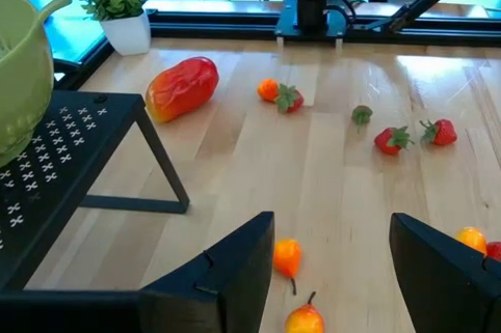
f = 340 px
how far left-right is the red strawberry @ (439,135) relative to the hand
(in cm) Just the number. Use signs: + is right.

16.2

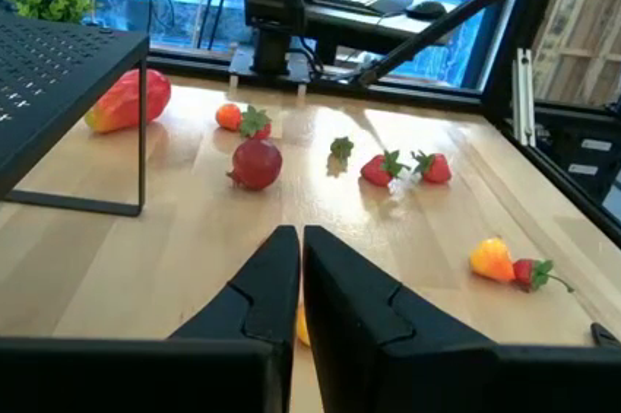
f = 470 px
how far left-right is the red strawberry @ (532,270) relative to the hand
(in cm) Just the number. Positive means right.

21.1

